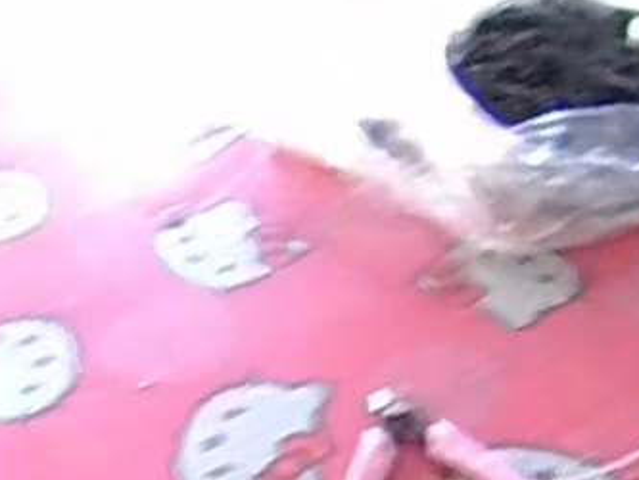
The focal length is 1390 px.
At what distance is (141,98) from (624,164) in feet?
1.143

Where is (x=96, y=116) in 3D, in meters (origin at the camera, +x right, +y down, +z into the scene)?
(-0.145, -0.081, 0.941)

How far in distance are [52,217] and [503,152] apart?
268 mm

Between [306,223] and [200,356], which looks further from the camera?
[306,223]

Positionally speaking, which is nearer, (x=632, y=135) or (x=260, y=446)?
(x=260, y=446)

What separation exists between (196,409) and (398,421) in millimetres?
98

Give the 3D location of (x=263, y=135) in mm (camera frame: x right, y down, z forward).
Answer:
(-33, -62, 845)

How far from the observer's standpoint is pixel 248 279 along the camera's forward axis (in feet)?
2.461

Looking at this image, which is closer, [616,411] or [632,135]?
[616,411]

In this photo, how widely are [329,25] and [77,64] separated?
0.190m

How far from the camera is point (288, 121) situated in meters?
0.847

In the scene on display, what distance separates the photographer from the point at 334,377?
27.09 inches

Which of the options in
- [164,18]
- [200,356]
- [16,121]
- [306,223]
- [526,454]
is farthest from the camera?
[164,18]

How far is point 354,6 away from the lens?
99.0 cm

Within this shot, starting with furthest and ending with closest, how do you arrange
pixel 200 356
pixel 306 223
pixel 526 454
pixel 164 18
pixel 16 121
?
pixel 164 18, pixel 16 121, pixel 306 223, pixel 200 356, pixel 526 454

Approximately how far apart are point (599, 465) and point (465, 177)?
215mm

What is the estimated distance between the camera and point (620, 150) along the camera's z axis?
0.749m

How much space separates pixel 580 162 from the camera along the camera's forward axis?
29.64 inches

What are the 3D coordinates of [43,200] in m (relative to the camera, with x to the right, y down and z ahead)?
(-0.162, -0.023, 0.846)

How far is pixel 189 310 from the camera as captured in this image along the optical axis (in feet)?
2.398

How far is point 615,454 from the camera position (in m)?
0.614

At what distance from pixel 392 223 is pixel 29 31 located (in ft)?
1.513

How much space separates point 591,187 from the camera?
0.744 meters
